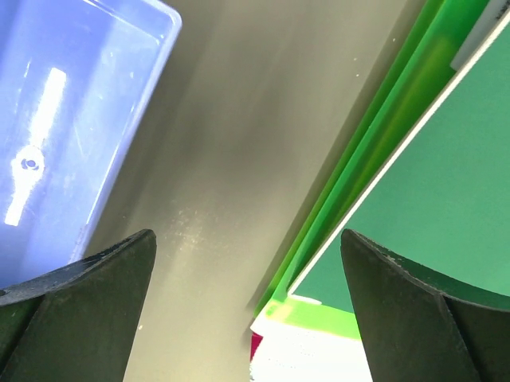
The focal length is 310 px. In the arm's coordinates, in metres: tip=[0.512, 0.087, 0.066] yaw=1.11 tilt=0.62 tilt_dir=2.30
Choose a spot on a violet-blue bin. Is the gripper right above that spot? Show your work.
Violet-blue bin: pixel (64, 119)
Spot straight below the gripper: (229, 207)
Gap right in the image ~ -0.080 m
Gap up in the image ~ 0.052 m
Image right, in the arm's axes = (cos(yaw), sin(yaw)) = (cos(1.11), sin(1.11)) = (0.445, 0.896)
Image up, in the arm's axes = (-sin(yaw), cos(yaw)) = (-0.896, 0.445)
Move = gap right * image right + gap up * image up = -0.080 * (0.445, 0.896) + 0.052 * (-0.896, 0.445) = (-0.082, -0.049) m
New position = tip + move = (0.512, 0.087) + (-0.082, -0.049) = (0.430, 0.038) m
Length of the move = sqrt((-0.082)**2 + (-0.049)**2) = 0.096 m
Lined up (within 0.02 m)? 0.096 >= 0.02, so no
